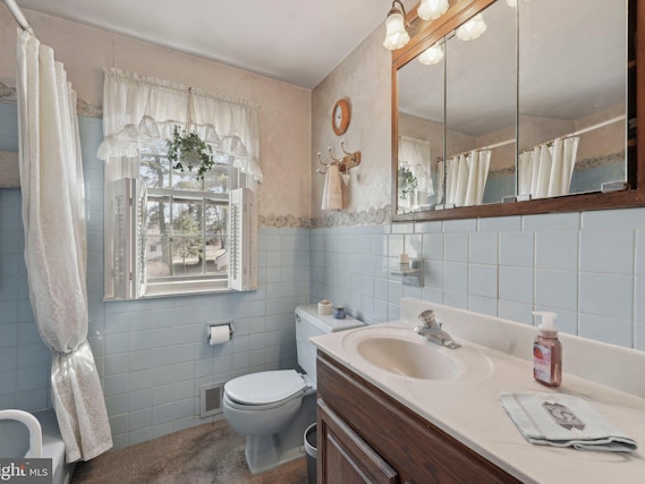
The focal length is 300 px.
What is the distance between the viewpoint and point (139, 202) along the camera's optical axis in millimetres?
1751

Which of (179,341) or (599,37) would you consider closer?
(599,37)

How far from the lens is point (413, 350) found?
3.65 feet

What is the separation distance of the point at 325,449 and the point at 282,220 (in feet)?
5.01

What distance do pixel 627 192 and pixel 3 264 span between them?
253cm

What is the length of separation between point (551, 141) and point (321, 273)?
1.56 m

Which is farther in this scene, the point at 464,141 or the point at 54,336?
the point at 54,336

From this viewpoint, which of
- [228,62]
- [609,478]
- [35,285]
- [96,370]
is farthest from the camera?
[228,62]

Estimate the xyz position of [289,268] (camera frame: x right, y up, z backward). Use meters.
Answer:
(-0.24, -0.20, -2.27)

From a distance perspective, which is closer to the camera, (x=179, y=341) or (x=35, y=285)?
(x=35, y=285)

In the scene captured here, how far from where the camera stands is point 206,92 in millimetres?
1964

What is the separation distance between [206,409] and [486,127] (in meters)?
2.25

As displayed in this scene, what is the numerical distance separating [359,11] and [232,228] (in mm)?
1446

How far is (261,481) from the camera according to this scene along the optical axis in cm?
152

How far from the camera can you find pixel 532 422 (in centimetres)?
57

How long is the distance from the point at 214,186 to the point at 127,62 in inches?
33.0

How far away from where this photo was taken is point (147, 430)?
6.08ft

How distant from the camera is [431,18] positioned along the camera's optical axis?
1.17 metres

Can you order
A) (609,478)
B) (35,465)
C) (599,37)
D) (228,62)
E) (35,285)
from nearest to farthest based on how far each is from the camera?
1. (609,478)
2. (599,37)
3. (35,465)
4. (35,285)
5. (228,62)

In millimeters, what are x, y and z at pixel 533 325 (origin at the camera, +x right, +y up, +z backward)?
(664, -264, -904)

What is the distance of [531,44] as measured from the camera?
0.92 m

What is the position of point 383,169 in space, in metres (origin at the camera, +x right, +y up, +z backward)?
(0.33, 0.38, -1.56)

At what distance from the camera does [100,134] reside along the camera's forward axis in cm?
177
